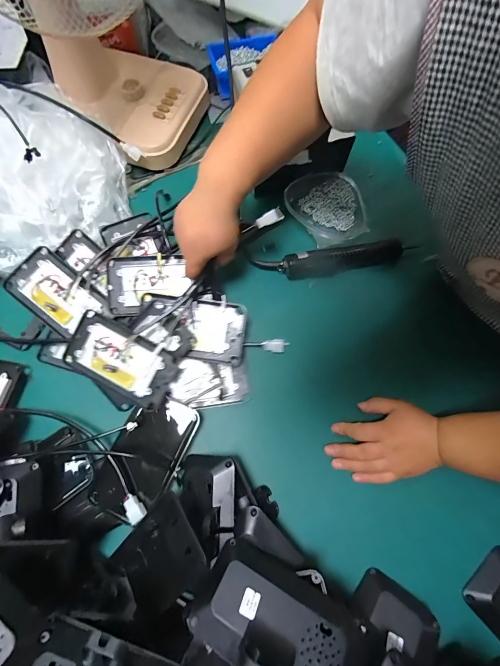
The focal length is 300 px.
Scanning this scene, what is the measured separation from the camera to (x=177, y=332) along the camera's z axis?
43.1 cm

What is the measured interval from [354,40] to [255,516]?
1.613 feet

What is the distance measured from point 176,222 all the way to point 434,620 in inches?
22.82

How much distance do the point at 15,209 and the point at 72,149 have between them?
0.12 metres

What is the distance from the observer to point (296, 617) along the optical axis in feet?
0.96

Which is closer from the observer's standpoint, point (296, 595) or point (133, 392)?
point (296, 595)

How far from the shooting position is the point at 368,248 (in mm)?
508

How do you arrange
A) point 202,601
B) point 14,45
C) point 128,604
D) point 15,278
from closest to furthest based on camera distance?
point 202,601, point 128,604, point 15,278, point 14,45

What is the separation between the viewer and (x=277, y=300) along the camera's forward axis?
49.7 cm

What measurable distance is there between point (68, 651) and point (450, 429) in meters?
0.46

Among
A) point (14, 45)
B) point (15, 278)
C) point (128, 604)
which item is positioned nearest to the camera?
point (128, 604)

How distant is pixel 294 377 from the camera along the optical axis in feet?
1.51

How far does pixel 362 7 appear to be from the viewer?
9.64 inches

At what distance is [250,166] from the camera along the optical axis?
0.34m

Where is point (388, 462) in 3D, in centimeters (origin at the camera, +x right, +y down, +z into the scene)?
(18.3, 17.2, 39.7)

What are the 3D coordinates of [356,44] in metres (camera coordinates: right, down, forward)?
(0.092, -0.249, 0.258)

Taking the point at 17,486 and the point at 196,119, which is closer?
the point at 17,486

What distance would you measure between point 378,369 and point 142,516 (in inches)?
15.20

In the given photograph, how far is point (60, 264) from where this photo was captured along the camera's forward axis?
45.8 centimetres

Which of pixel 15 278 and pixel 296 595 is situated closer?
pixel 296 595

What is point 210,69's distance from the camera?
642 mm

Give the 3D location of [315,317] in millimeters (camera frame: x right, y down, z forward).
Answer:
(108, -25, 491)

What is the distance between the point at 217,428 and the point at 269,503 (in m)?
0.12
